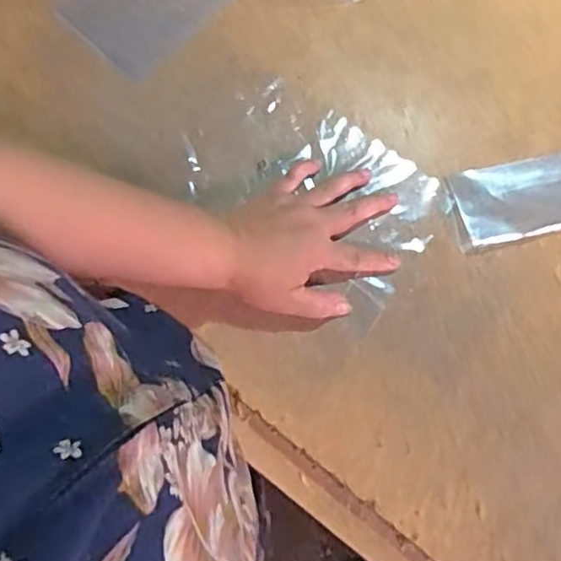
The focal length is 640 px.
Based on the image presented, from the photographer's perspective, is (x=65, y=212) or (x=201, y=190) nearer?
(x=65, y=212)

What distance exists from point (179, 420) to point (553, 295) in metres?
0.35

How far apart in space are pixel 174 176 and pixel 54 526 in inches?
13.56

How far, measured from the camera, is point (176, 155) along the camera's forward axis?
528 mm

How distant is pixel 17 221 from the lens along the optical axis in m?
0.34

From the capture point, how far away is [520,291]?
0.52 m

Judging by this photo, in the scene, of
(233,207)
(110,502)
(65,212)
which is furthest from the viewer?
(233,207)

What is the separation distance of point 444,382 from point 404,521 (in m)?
0.10

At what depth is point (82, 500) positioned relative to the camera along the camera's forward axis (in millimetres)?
231

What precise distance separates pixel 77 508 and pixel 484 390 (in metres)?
0.35

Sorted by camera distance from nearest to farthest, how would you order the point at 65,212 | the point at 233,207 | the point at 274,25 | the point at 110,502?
the point at 110,502 → the point at 65,212 → the point at 233,207 → the point at 274,25

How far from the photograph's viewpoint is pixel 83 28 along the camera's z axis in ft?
1.77

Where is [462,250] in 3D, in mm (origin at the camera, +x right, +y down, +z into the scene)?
(149, -29, 524)

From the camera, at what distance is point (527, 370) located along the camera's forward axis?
50.9cm

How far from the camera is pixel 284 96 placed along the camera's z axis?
21.15 inches

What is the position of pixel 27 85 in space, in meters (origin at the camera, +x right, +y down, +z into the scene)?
(-0.220, -0.171, 0.530)

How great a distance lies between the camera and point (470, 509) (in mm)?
500

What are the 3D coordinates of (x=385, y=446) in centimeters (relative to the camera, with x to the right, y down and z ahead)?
(7.7, 11.4, 50.3)

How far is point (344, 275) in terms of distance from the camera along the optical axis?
51.1 cm

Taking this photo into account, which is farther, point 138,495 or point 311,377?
point 311,377

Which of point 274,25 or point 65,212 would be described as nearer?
point 65,212

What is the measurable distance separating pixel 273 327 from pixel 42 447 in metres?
0.28

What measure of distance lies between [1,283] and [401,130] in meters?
0.37
